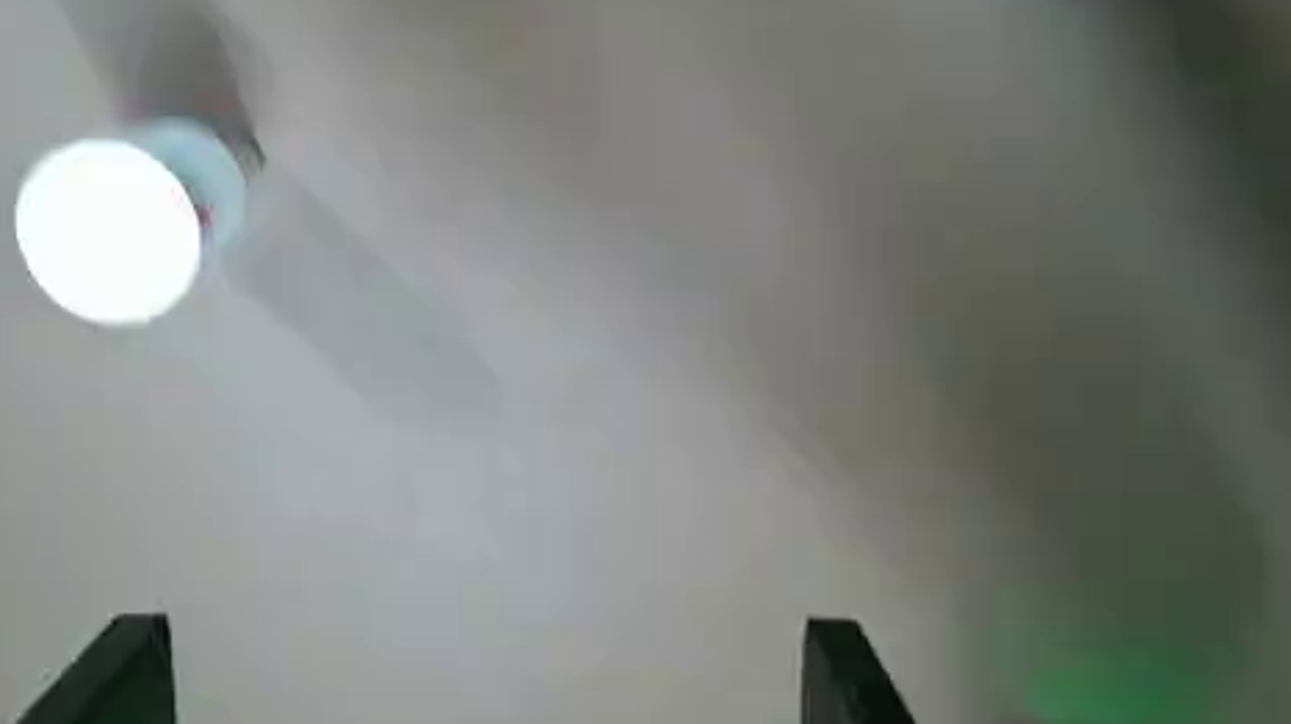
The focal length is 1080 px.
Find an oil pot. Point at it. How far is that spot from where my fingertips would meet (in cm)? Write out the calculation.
Where the fingertips would meet: pixel (495, 634), depth ~ 15.6 cm
Oil pot: pixel (111, 230), depth ~ 36.0 cm
Forward = object depth - fingertip depth = 36.0 - 15.6 = 20.4 cm
Right of the fingertips ~ -14.0 cm
Down from the fingertips ~ -6.9 cm
Straight-line distance = sqrt(forward**2 + right**2 + down**2) = sqrt(20.4**2 + (-14.0)**2 + (-6.9)**2) = 25.7 cm
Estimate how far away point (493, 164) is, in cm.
55.4
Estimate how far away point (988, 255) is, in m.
0.604
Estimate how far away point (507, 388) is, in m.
0.581
